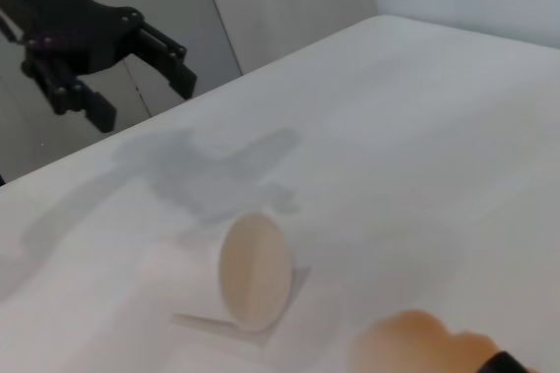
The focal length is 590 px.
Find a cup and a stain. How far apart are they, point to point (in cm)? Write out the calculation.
Cup: at (222, 292), depth ~ 35.6 cm
Stain: at (408, 351), depth ~ 33.4 cm
Gap in the image plane ~ 11.0 cm
Depth gap = 35.6 - 33.4 = 2.2 cm
Distance = sqrt(gap in the image plane**2 + depth gap**2) = sqrt(11.0**2 + 2.2**2) = 11.2 cm
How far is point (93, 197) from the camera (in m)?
0.621
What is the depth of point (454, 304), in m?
0.353
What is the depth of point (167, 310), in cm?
42.7
